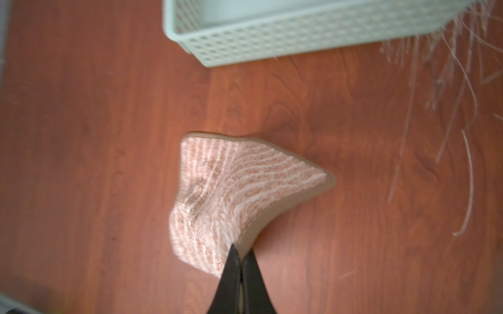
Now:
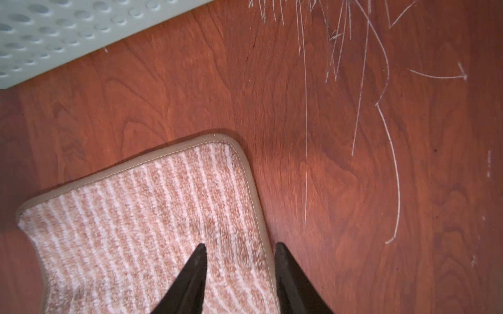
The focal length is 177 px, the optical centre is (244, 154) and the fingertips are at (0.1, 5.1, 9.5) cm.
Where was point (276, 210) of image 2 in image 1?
[368, 186]
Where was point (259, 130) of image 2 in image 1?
[368, 128]
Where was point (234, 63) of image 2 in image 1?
[361, 83]
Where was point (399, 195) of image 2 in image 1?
[471, 201]
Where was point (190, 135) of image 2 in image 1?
[317, 121]
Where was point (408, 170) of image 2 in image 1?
[481, 184]
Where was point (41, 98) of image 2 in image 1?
[224, 77]
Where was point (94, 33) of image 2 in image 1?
[272, 50]
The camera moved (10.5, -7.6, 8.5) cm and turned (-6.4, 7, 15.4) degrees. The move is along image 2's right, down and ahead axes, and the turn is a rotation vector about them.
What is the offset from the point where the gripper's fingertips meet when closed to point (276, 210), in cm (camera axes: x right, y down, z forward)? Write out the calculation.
In image 1: (368, 186)
Lens distortion: small
With the camera's turn undone = (368, 186) rotated by (6.4, -7, -15.4) degrees = (339, 136)
Disparity in y = 136 - 210 = -74 px
Pixels from centre = 136 - 154 = -18 px
Depth = (focal length * move down - pixels from centre * move ahead) / disparity = (177 * (-7.6) - (-18) * 8.5) / (-74) = (-1345.2 - (-153)) / (-74) = -1192.2 / (-74) = 16.1 cm
Right of the camera ≈ 2.9 cm
Down from the camera ≈ 4.8 cm
From the fingertips = (right, down, depth) - fingertips = (2.9, 4.8, 16.1) - (0.1, 5.1, 9.5) = (2.8, -0.3, 6.6) cm
Would the fingertips close on that exact spot? no
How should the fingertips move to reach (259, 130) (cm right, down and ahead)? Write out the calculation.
In image 1: (368, 128)
Lens distortion: small
With the camera's turn undone = (368, 128) rotated by (6.4, -7, -15.4) degrees = (329, 82)
Disparity in x = 329 - 259 = 70 px
Pixels from centre = 329 - 244 = 85 px
Depth = (focal length * move right - pixels from centre * move ahead) / disparity = (177 * 10.5 - 85 * 8.5) / 70 = (1858.5 - 722.5) / 70 = 1136 / 70 = 16.2 cm
Right of the camera = (x - centre x) * depth / focal length = (259 - 244) * 16.2 / 177 = 1.4 cm
Down from the camera = (y - centre y) * depth / focal length = (130 - 154) * 16.2 / 177 = -2.2 cm
From the fingertips = (right, down, depth) - fingertips = (1.4, -2.2, 16.2) - (0.1, 5.1, 9.5) = (1.3, -7.3, 6.7) cm
Would the fingertips close on that exact spot? no
